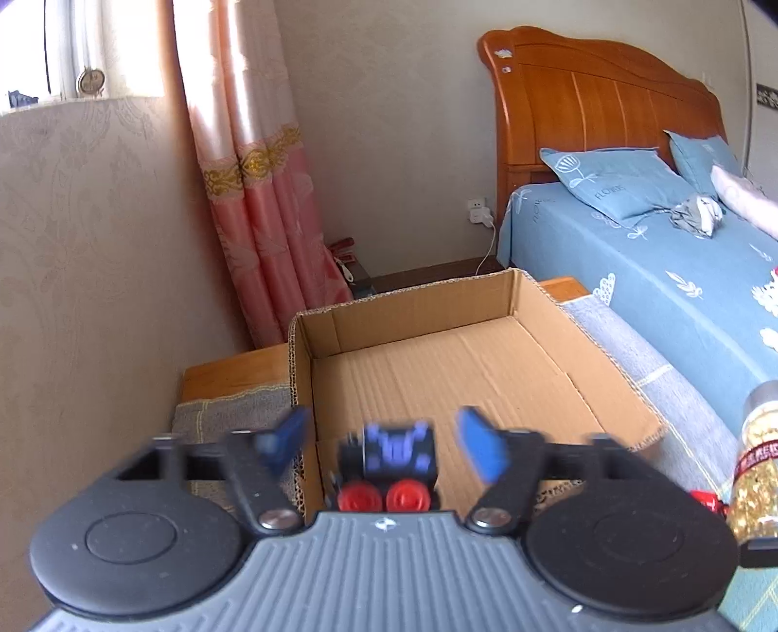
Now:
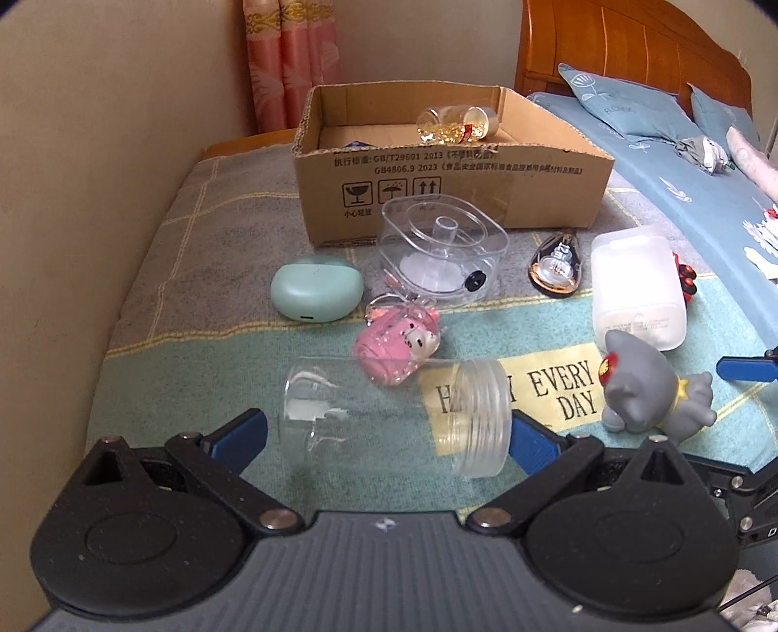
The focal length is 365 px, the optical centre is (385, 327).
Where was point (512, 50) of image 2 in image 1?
[489, 141]
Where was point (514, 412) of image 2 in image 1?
out of view
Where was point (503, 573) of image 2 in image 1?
on the gripper
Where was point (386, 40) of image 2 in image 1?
[359, 154]
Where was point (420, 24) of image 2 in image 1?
[392, 130]
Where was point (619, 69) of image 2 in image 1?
[599, 138]
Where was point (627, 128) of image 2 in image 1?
[622, 212]
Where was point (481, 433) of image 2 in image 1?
out of view
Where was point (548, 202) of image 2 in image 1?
hidden
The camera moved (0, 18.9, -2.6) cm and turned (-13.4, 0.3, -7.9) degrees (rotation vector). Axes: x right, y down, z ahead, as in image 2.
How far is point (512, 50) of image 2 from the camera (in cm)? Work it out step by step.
Match in image 1: (489, 141)
Lens distortion: too large to triangulate
Depth by eye ≈ 110.3 cm
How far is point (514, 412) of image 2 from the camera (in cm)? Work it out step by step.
Match in image 1: out of view, so can't triangulate
Depth by eye ≈ 12.9 cm
